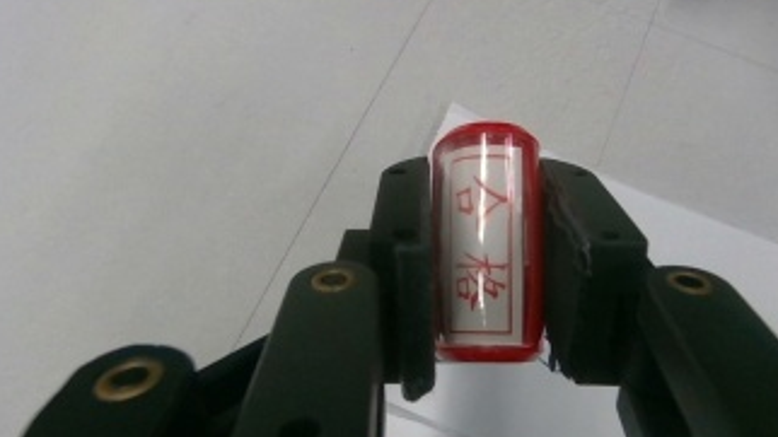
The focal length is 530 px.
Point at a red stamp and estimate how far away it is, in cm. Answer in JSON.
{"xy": [486, 247], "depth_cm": 10.1}
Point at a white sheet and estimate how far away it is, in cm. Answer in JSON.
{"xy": [709, 254], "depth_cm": 19.3}
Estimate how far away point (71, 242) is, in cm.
18.6
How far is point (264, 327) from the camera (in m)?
0.18
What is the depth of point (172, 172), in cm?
19.6
